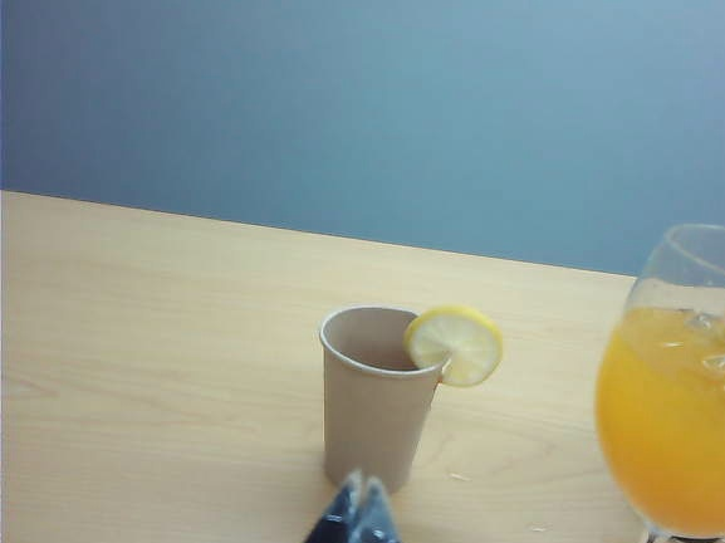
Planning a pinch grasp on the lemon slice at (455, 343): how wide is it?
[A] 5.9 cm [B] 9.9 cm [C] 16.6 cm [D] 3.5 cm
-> [D]
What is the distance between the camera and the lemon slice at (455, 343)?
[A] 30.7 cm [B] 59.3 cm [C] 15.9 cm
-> [A]
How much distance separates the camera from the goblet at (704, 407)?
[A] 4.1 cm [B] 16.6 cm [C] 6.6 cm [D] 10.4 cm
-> [B]
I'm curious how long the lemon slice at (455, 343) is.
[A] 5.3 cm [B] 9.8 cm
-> [A]
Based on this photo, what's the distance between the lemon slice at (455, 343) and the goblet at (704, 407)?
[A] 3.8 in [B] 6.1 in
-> [B]
